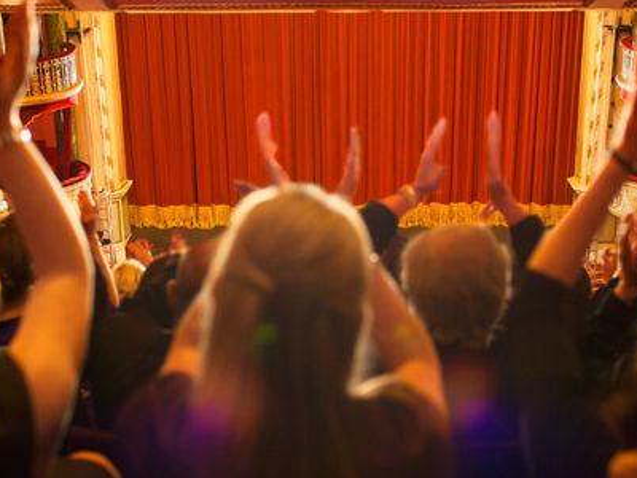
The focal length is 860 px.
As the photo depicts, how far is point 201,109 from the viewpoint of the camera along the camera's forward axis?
42.4 ft

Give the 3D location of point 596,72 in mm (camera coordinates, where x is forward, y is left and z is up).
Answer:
(11756, -3850, 2305)

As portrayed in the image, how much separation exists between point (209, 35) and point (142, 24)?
96 centimetres

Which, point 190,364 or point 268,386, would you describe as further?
point 190,364

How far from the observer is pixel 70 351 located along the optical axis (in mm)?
1089

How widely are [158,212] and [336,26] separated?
3.92 metres

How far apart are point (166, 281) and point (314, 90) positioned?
11.2m

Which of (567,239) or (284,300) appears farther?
(567,239)

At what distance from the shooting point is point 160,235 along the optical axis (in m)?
12.9

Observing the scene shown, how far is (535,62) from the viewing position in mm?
12617

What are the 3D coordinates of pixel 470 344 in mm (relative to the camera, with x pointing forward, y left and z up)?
(1549, -276, -192)

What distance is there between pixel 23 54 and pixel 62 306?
0.46 m

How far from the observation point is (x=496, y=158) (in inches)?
82.8

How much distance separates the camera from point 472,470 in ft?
5.08

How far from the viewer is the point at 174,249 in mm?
2459

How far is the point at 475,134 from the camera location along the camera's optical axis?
13.2 metres

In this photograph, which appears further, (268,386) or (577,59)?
(577,59)

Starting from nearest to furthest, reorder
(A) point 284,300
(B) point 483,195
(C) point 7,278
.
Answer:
(A) point 284,300 < (C) point 7,278 < (B) point 483,195

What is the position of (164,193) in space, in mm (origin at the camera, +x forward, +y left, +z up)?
(13153, 2352, 696)

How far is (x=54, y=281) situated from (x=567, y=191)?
41.9 ft

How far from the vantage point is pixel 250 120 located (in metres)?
13.0

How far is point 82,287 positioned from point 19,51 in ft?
1.41

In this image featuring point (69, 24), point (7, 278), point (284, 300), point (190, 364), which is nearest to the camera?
point (284, 300)
